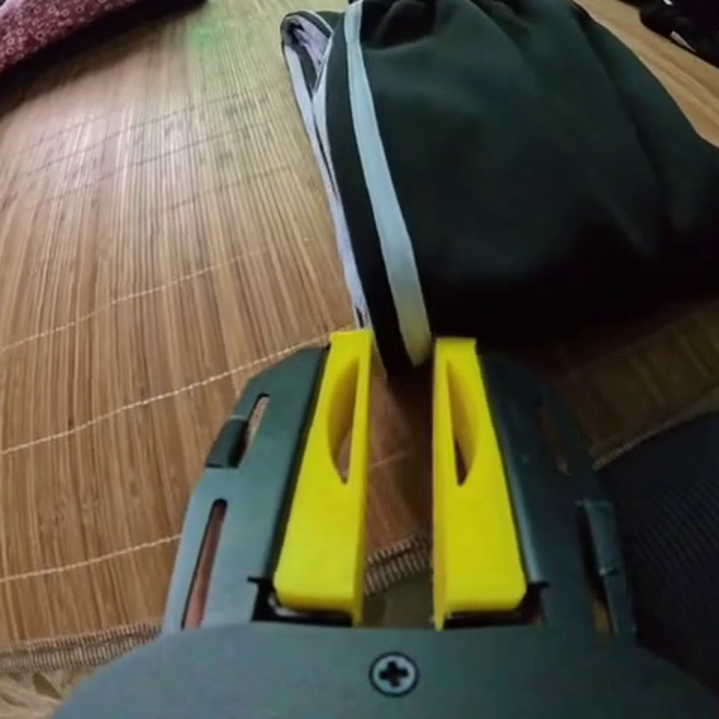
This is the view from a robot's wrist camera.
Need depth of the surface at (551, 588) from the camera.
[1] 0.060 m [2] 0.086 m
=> [1] 0.060 m
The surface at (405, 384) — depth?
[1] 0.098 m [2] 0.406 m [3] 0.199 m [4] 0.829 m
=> [3] 0.199 m
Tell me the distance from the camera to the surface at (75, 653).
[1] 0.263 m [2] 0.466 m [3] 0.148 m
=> [3] 0.148 m
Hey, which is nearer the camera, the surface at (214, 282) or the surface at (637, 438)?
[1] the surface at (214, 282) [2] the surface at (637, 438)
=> [2] the surface at (637, 438)
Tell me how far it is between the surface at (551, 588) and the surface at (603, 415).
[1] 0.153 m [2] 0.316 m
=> [1] 0.153 m
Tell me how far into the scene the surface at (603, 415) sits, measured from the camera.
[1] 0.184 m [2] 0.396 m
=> [1] 0.184 m
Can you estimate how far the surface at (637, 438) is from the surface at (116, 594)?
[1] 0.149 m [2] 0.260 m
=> [2] 0.260 m
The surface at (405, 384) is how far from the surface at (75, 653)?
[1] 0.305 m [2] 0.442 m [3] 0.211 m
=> [3] 0.211 m
